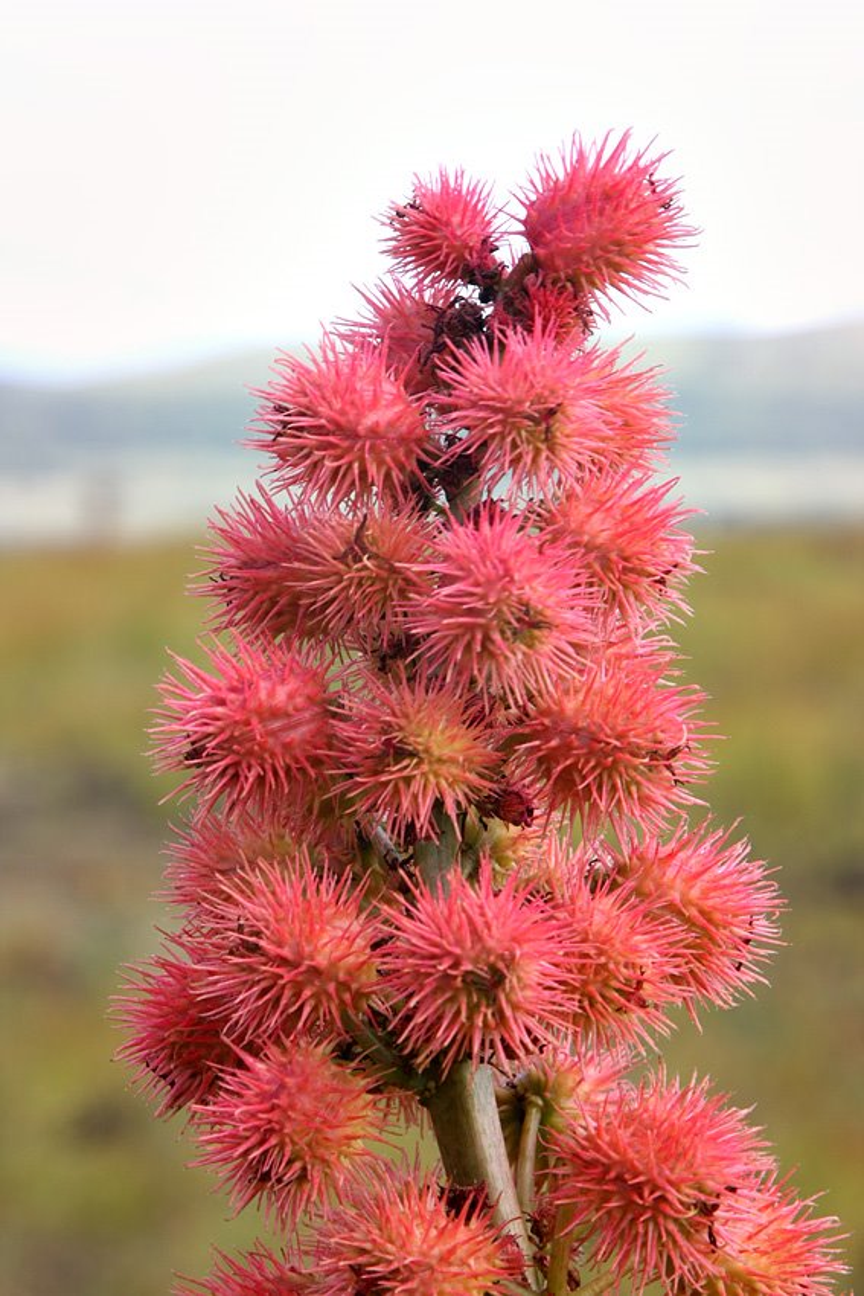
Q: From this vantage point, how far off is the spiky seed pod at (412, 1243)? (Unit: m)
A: Estimated at 0.342 metres.
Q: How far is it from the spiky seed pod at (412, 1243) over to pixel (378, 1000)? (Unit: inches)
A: Just about 1.4 inches.
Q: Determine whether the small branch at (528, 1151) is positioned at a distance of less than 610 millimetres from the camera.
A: Yes
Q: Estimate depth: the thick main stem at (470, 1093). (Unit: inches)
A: Close to 14.4 inches.
